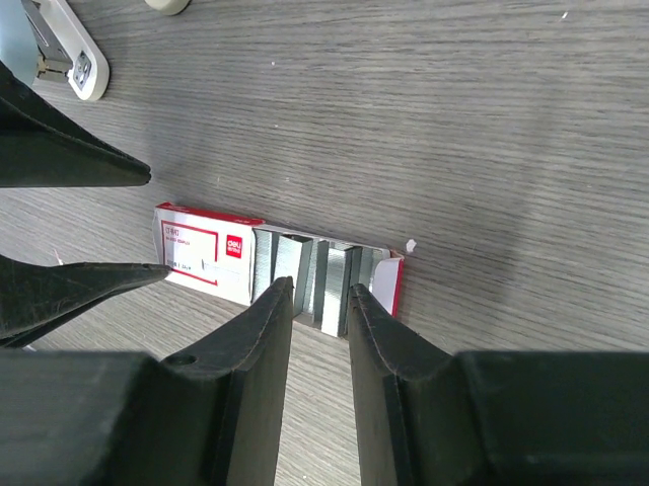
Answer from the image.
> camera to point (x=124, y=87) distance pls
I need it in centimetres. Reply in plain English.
From the lens, point (x=124, y=87) is about 22.3 centimetres away.
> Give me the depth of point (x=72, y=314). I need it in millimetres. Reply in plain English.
In camera coordinates, point (x=72, y=314) has a depth of 182 millimetres.
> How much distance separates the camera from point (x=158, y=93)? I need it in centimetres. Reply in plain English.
Measured from the camera, point (x=158, y=93) is 20.9 centimetres away.
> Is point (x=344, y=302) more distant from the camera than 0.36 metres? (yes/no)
no
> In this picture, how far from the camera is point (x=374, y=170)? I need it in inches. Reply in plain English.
The depth of point (x=374, y=170) is 6.0 inches.
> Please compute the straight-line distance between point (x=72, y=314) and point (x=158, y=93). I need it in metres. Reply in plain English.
Going straight from point (x=72, y=314) to point (x=158, y=93) covers 0.119 metres.
